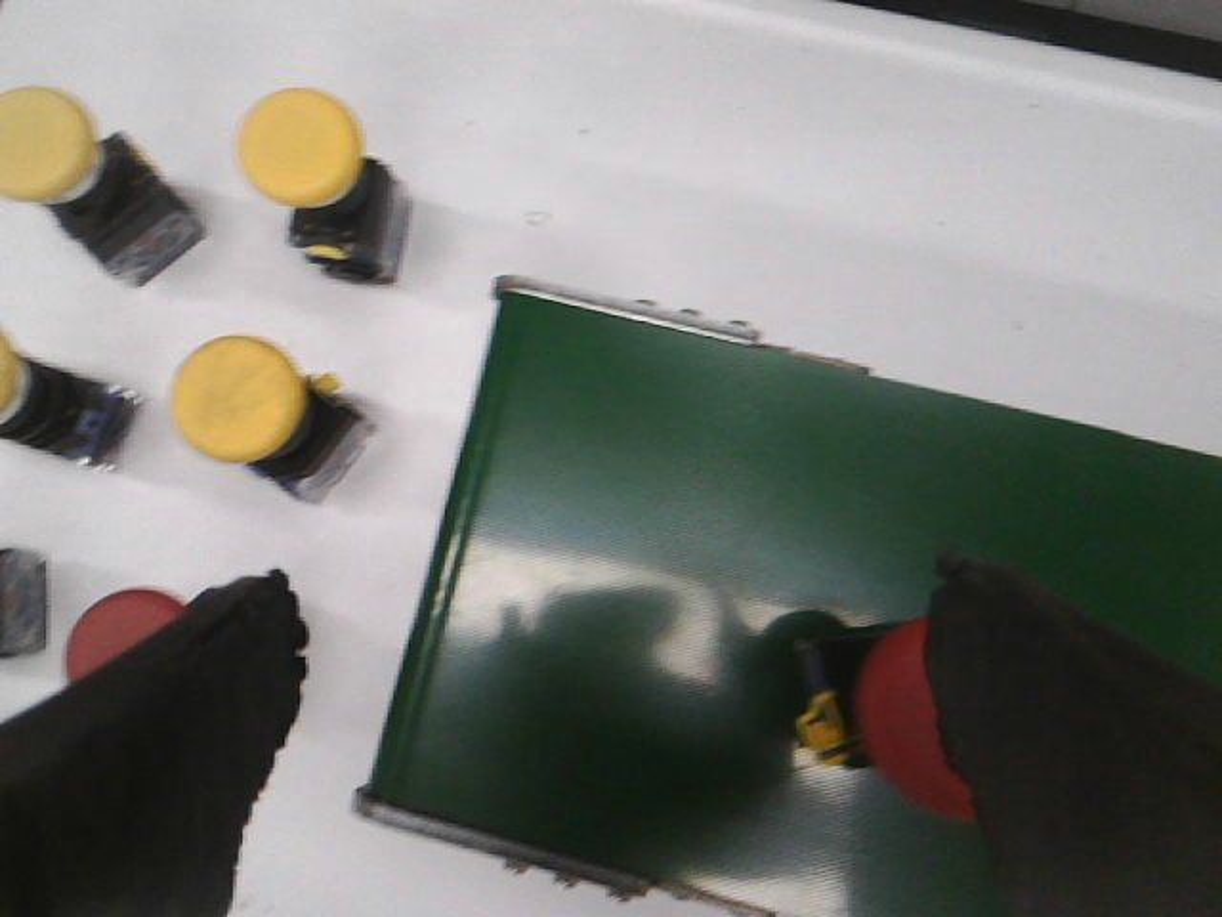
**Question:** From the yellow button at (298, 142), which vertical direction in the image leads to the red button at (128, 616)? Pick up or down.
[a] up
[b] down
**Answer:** [b] down

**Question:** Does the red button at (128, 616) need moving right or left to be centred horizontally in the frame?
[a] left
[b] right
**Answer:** [b] right

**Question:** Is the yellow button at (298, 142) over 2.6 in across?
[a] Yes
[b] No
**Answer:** [b] No

